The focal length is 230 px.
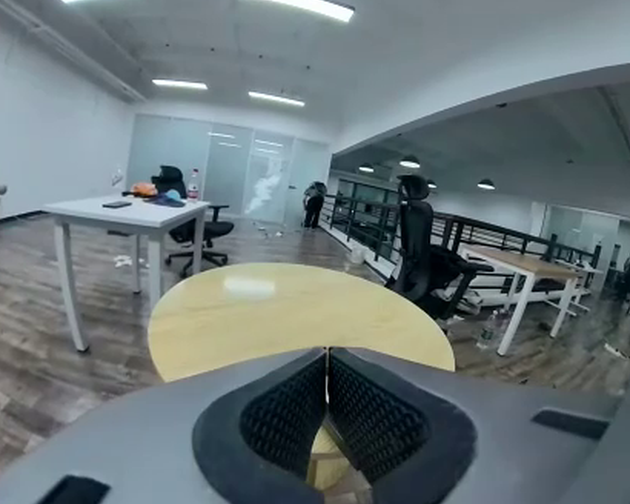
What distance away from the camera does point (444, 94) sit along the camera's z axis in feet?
6.605

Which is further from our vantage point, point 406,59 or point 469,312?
point 406,59

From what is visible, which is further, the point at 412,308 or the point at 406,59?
the point at 406,59

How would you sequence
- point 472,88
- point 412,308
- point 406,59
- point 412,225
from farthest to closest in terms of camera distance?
point 406,59
point 472,88
point 412,225
point 412,308

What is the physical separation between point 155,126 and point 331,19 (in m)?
4.782

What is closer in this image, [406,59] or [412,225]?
[412,225]

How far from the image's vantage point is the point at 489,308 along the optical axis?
249.6 centimetres

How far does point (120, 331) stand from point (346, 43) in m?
4.873

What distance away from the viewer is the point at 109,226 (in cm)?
80.0

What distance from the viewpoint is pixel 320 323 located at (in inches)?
18.24

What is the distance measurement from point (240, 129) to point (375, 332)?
6.184m

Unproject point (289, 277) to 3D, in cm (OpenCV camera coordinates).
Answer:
(-7.4, 7.5, 67.8)

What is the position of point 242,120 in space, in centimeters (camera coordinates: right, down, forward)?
(-189.0, -331.1, 526.8)

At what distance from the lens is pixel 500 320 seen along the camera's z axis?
2170mm

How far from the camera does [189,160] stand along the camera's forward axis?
518.7 centimetres

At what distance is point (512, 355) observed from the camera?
1535 mm

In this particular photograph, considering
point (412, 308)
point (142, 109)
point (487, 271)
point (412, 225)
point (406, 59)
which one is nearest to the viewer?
point (412, 308)

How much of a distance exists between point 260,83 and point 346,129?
8.289ft

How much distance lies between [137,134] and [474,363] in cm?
750.5

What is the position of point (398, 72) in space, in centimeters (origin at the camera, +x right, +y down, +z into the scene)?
(128.5, -278.6, 289.7)

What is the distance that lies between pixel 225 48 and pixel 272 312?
5726 millimetres

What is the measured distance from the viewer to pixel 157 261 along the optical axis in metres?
0.894

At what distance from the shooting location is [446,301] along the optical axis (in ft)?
4.207
